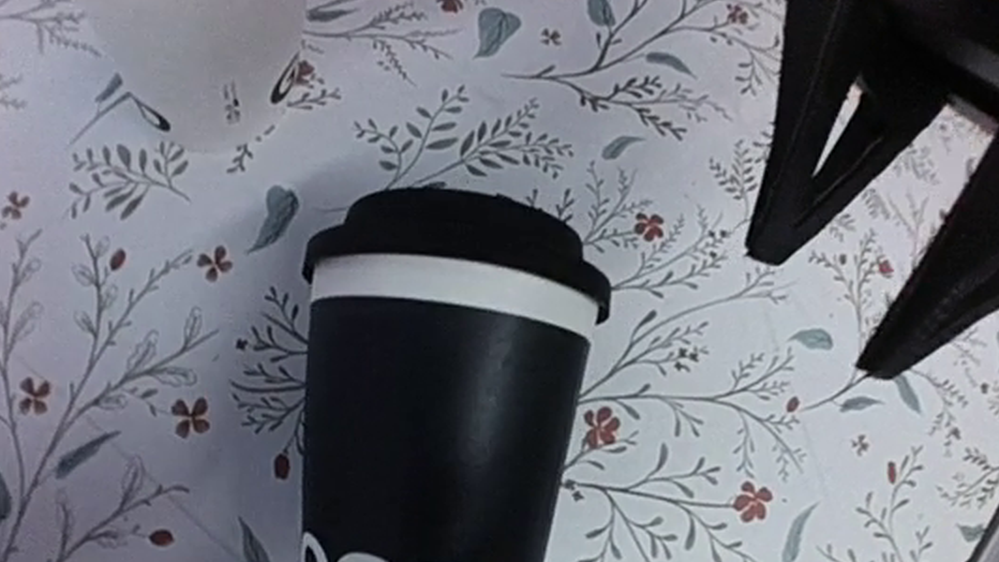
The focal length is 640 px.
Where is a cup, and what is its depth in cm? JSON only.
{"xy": [439, 459], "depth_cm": 13.9}
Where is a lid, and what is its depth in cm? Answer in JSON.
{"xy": [458, 250], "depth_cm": 14.0}
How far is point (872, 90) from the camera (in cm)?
15.3
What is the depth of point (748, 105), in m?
0.307
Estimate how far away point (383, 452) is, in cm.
13.9
